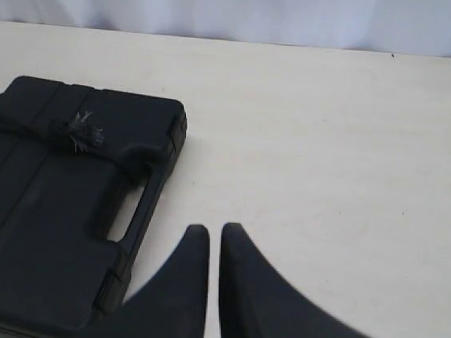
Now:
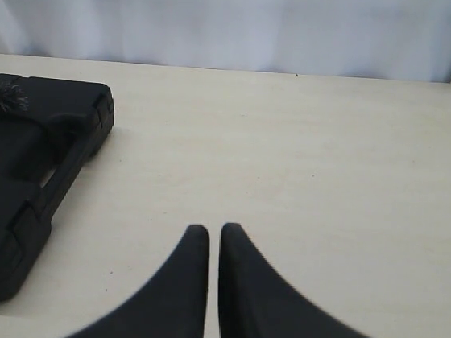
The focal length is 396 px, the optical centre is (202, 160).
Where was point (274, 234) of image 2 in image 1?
[353, 294]
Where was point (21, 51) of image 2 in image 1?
[88, 22]
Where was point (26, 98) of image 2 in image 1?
[101, 131]
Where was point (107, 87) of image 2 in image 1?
[180, 104]
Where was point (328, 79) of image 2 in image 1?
[432, 61]
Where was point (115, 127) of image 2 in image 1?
[187, 137]
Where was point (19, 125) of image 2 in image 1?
[96, 164]
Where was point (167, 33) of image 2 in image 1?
[243, 10]
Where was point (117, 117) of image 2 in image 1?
[190, 124]
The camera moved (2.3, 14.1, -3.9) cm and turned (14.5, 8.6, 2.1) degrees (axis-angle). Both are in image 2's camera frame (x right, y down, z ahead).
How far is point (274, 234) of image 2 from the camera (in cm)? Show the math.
Same point in image 1: (353, 294)
Lens distortion: small
Corrected for the turn = (353, 294) rotated by (-14.5, -8.6, -2.1) degrees = (309, 404)
Parallax in y = 404 − 234 = 170 px
Pixels from centre = 404 − 160 = 244 px
Depth = (focal length × move down − pixels from centre × move ahead) / parallax = (396 × 14.1 − 244 × (-3.9)) / 170 = (5583.6 − (-951.6)) / 170 = 6535.2 / 170 = 38.4 cm
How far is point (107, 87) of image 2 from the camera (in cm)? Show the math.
Same point in image 1: (180, 104)
Lens distortion: small
Corrected for the turn = (180, 104) rotated by (-14.5, -8.6, -2.1) degrees = (119, 207)
Parallax in y = 207 − 87 = 120 px
Pixels from centre = 207 − 160 = 47 px
Depth = (focal length × move down − pixels from centre × move ahead) / parallax = (396 × 14.1 − 47 × (-3.9)) / 120 = (5583.6 − (-183.3)) / 120 = 5766.9 / 120 = 48.1 cm
